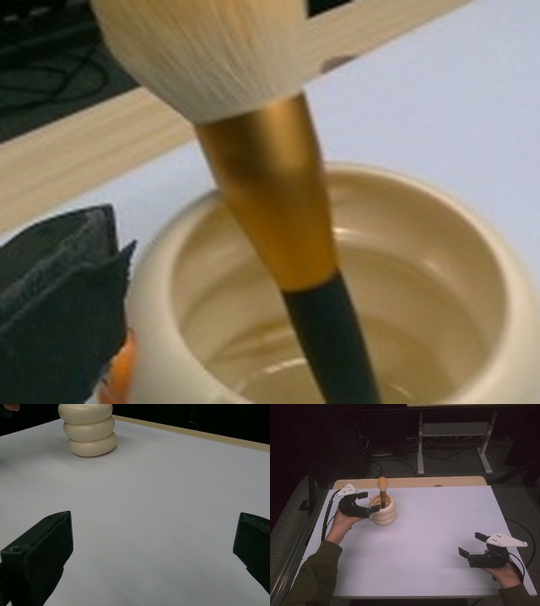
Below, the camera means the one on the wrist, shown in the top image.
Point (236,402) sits 0.120m from the camera.
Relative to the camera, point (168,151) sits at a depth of 0.384m.
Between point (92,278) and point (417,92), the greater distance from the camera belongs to point (417,92).
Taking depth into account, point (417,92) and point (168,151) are 0.164m apart.
